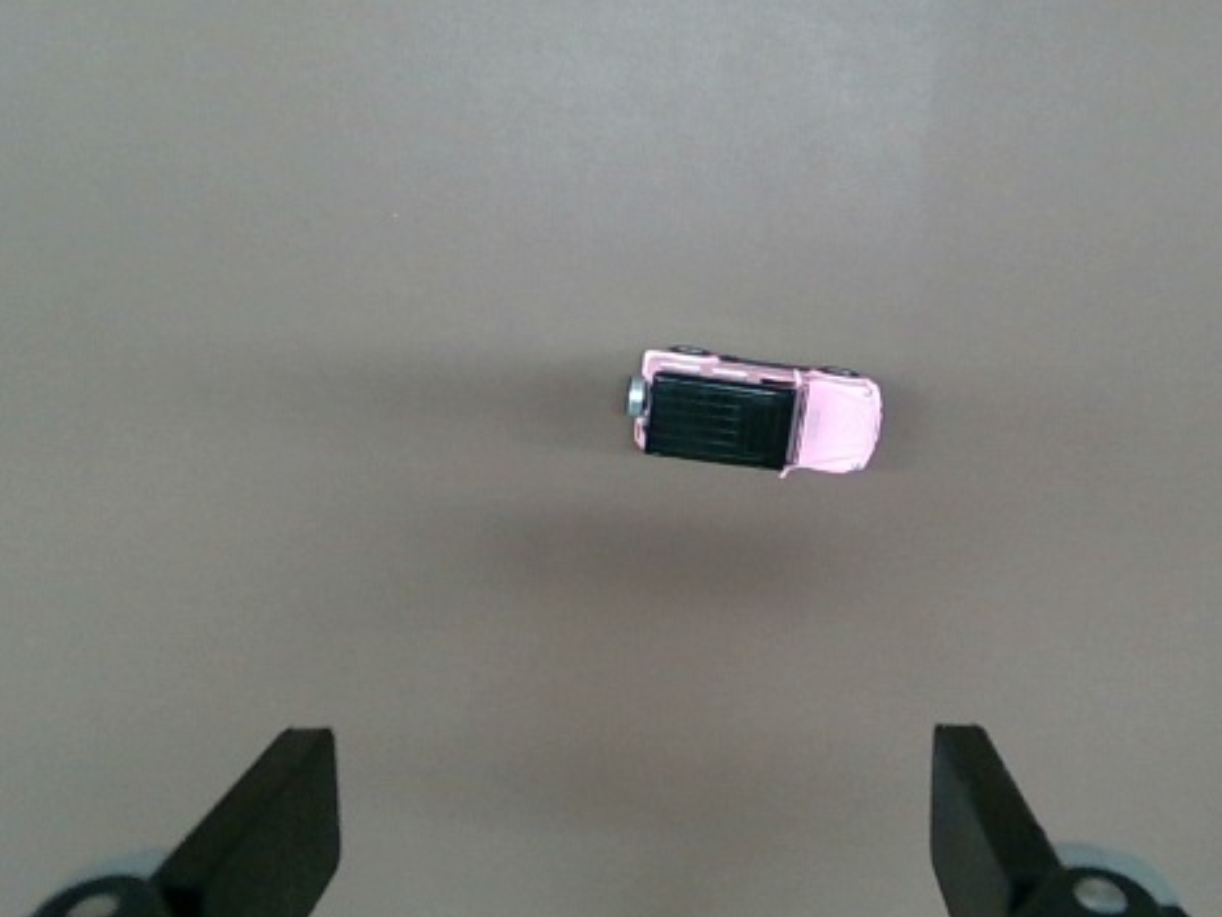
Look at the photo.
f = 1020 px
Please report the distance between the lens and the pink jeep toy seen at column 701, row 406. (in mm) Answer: About 488 mm from the camera.
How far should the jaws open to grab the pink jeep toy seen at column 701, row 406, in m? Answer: I'd put it at 0.051 m.
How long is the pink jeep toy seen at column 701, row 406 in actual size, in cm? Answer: I'd guess 12.8 cm.
